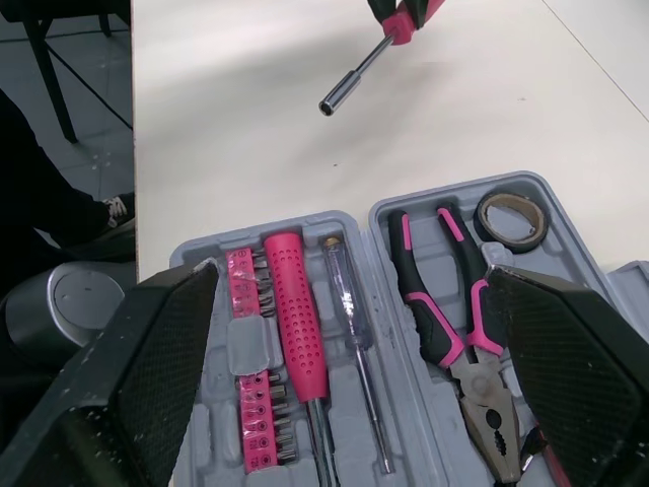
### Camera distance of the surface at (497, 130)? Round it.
The surface at (497, 130) has a depth from the camera of 12 inches.

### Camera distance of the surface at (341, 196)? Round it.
The surface at (341, 196) has a depth from the camera of 11 inches.

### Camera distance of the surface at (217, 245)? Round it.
The surface at (217, 245) has a depth from the camera of 10 inches.

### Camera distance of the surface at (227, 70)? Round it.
The surface at (227, 70) has a depth from the camera of 14 inches.

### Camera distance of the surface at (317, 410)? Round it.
The surface at (317, 410) has a depth from the camera of 8 inches.

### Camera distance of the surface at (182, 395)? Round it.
The surface at (182, 395) has a depth from the camera of 3 inches.

